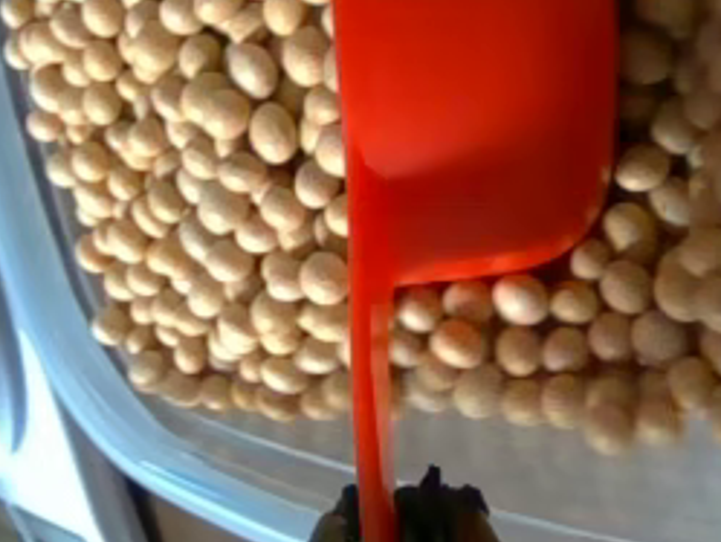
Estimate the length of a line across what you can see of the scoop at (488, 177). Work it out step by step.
True span ≈ 2.8 cm
Endpoints: (348, 185), (605, 172)
Span in pixels = √((605 - 348)² + (185 - 172)²) = 257 px
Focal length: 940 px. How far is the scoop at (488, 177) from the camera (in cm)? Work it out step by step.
Depth = focal length · true span / span in pixels = 940 · 2.8 / 257 = 10.2 cm
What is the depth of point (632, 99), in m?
0.104
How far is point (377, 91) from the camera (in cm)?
9.7
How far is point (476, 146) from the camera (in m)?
0.099
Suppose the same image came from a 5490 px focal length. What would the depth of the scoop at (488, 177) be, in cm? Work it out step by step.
Depth = focal length · true span / span in pixels = 5490 · 2.8 / 257 = 59.8 cm
